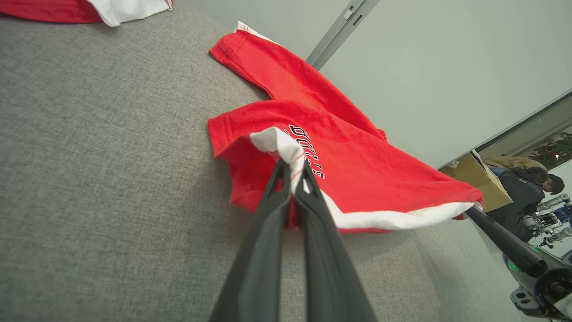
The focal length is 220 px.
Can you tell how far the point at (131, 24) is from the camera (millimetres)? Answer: About 189 millimeters
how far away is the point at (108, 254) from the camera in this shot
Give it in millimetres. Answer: About 99 millimeters
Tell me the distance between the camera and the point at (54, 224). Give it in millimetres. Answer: About 92 millimeters
